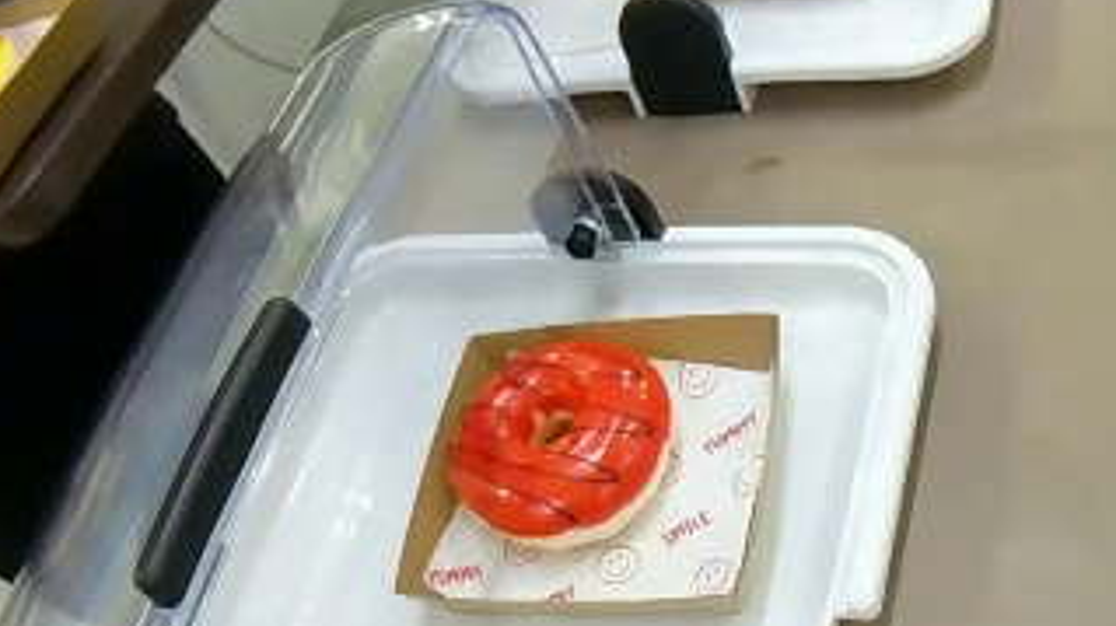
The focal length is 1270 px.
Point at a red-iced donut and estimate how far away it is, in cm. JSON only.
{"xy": [558, 445], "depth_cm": 49.7}
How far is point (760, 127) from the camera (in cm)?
62.8
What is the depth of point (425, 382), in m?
0.569
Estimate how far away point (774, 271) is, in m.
0.541
